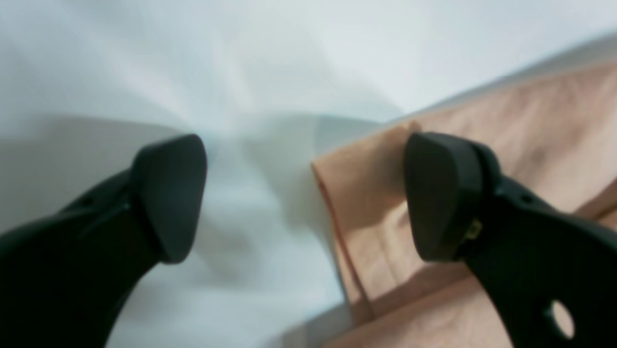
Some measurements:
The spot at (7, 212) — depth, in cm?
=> Roughly 13.4 cm.
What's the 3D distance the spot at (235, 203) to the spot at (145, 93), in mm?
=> The distance is about 58 mm.
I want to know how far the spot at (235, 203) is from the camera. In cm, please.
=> Approximately 13.0 cm.
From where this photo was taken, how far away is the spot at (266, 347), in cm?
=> It's 14.0 cm away.
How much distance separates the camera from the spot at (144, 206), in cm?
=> That's 7.1 cm.
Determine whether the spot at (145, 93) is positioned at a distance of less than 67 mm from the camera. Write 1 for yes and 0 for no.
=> 0
